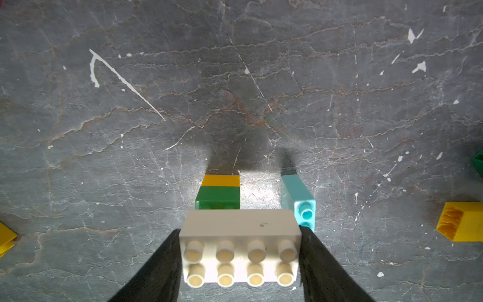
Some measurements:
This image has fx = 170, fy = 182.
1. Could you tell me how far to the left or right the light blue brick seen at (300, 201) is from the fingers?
right: 1.6 inches
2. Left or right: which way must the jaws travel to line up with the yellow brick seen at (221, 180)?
left
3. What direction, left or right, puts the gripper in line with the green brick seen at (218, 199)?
left
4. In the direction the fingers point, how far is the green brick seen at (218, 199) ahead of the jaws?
approx. 1.1 inches
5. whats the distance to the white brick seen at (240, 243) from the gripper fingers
approx. 0.5 inches
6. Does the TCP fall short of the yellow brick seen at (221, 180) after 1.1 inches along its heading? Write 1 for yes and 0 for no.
1
